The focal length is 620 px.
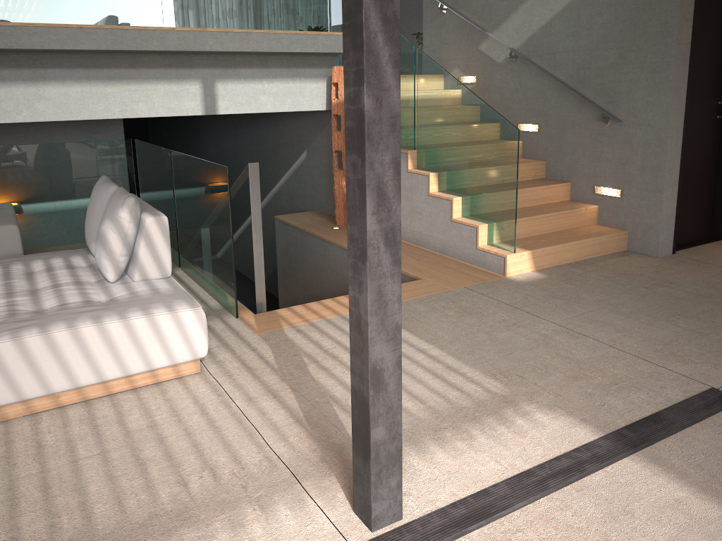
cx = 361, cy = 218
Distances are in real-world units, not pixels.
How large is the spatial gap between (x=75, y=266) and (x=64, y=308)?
0.87 metres

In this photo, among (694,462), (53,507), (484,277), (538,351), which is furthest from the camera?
(484,277)

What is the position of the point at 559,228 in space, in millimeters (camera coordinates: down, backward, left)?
(90, -5429, -1730)

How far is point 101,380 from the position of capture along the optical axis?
2.93m

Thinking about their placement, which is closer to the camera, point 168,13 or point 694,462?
point 694,462

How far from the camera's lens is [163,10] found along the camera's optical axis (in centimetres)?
549

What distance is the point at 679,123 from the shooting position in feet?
16.5

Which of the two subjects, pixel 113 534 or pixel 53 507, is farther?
pixel 53 507

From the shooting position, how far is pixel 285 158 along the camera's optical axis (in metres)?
8.04

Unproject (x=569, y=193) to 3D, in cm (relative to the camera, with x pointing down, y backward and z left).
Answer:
(-24, -589, -197)

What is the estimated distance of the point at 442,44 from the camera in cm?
726

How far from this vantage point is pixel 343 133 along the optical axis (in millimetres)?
6361

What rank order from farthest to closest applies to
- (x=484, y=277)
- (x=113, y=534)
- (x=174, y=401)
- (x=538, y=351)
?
(x=484, y=277) → (x=538, y=351) → (x=174, y=401) → (x=113, y=534)

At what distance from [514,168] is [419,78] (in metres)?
1.38

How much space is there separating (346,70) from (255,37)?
4.21m

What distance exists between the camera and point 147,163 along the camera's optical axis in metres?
5.72

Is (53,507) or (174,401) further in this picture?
(174,401)

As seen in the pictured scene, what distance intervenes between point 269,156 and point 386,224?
681 cm

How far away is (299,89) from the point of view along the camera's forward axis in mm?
6373

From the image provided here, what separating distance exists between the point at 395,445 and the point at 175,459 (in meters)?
0.99

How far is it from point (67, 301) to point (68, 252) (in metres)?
1.05

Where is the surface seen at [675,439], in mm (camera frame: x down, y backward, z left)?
(924, -2596, -1309)

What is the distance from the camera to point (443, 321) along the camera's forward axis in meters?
3.88
